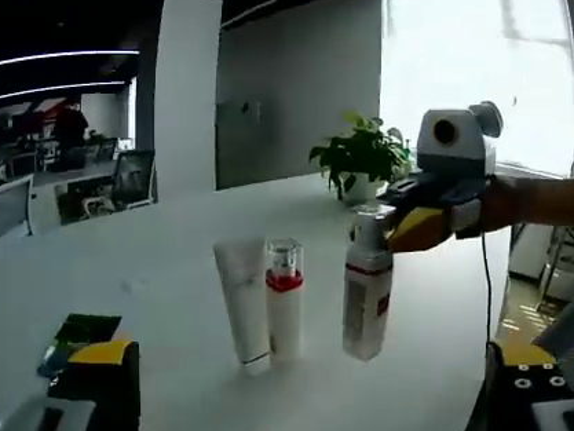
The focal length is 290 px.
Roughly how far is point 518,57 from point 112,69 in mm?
6179

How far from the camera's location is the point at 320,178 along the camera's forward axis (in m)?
1.625

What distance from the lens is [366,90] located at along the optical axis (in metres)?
2.489

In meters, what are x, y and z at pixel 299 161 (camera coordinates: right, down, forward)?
(0.133, -0.594, 3.180)

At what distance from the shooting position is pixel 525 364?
0.219 ft

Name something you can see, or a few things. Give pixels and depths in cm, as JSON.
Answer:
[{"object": "potted plant", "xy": [359, 160], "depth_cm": 103.2}, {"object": "small red-banded bottle", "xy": [284, 314], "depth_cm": 32.6}, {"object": "white tube", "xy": [242, 320], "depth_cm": 29.6}, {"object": "white bottle", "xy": [366, 299], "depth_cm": 19.1}]

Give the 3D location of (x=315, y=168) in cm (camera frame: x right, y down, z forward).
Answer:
(30.6, -50.1, 307.2)

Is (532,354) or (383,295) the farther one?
(383,295)

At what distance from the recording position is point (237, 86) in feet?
11.955

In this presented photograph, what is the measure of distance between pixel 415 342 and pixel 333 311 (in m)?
0.145

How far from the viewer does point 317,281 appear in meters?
0.561

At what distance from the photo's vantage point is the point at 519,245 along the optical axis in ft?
5.982

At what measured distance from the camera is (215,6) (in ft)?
8.452

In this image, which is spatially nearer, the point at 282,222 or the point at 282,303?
the point at 282,303

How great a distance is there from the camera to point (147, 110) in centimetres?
260.7

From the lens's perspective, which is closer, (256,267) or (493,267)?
(256,267)

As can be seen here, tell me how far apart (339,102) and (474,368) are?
277.2 cm

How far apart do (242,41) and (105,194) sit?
2726 mm
